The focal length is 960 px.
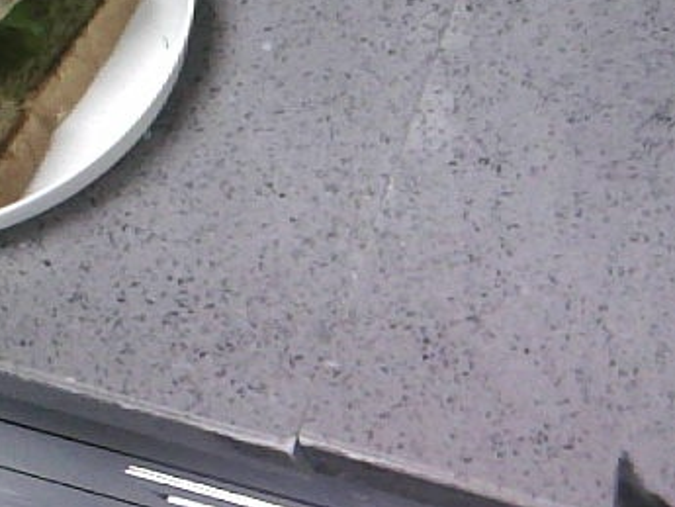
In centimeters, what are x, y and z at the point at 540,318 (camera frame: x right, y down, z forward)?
(6.4, 2.0, 30.1)

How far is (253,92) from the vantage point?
35.4cm

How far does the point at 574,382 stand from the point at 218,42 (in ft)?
0.597

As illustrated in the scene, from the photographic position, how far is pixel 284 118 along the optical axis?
13.68 inches

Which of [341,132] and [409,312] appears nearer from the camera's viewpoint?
[409,312]

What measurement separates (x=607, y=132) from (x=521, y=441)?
115 mm

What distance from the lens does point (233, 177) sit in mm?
339

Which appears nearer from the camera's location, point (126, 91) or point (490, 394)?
point (490, 394)

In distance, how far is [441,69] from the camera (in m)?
0.349

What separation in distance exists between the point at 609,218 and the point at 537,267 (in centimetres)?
3.0

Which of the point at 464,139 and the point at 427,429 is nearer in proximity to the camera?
the point at 427,429

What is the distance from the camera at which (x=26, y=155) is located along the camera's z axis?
13.24 inches

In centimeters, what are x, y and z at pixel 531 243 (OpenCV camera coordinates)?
(6.4, -0.3, 31.3)

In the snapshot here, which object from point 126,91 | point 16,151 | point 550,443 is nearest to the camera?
point 550,443

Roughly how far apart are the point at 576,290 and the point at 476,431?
5.7 centimetres

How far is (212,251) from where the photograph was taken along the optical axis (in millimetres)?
326

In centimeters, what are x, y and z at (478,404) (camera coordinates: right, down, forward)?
(4.3, 4.6, 29.0)

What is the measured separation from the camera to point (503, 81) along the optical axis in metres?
0.344

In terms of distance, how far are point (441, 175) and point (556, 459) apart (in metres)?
0.105

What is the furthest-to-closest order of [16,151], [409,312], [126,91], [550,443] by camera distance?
[126,91] > [16,151] > [409,312] > [550,443]

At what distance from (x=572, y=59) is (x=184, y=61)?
14.1cm

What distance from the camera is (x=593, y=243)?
0.310 metres

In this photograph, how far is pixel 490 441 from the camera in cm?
28.5
